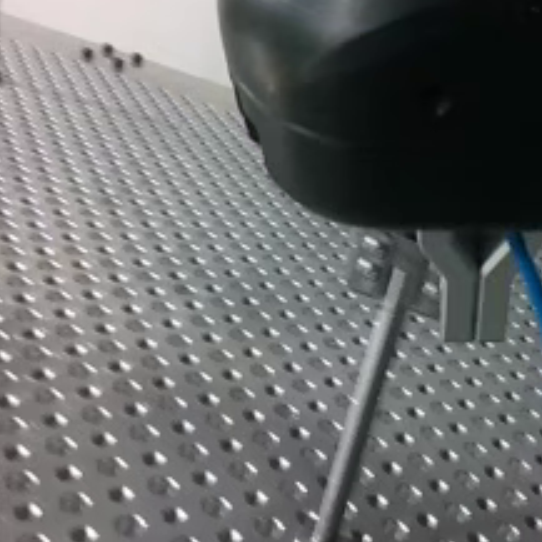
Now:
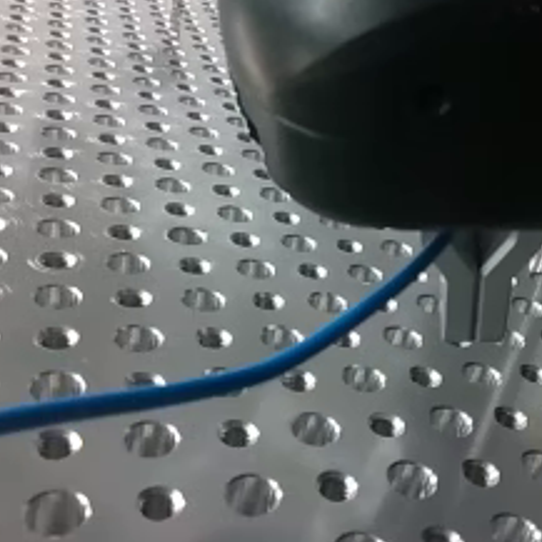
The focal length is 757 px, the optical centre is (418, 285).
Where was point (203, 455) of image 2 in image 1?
out of view
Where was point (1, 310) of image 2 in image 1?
out of view
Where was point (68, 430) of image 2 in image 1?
out of view
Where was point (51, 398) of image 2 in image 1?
out of view
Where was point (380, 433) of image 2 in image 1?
out of view
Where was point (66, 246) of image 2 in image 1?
out of view
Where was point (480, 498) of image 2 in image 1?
out of view
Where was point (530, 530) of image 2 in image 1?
out of view
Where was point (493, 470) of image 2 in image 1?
out of view
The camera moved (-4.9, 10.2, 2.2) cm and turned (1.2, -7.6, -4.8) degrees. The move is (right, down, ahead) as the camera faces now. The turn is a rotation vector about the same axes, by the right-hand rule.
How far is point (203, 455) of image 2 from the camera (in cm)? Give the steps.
Same point in image 1: out of view, so can't triangulate
Estimated depth ~ 12.6 cm
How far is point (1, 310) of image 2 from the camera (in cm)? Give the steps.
Same point in image 1: out of view, so can't triangulate
Estimated depth ~ 14.4 cm
